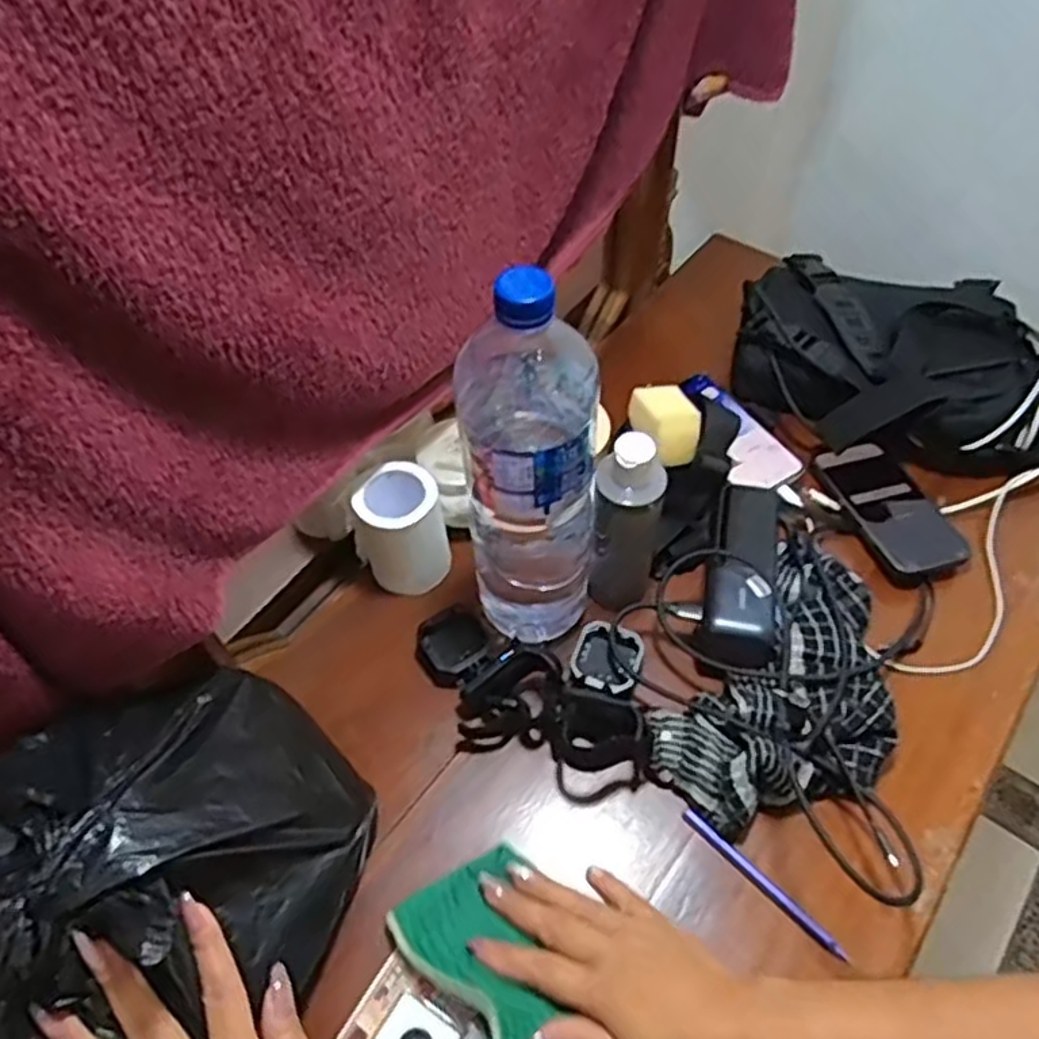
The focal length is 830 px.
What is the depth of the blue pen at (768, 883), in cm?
54.9
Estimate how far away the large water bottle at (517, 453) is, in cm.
55.5
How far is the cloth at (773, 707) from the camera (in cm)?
60.3
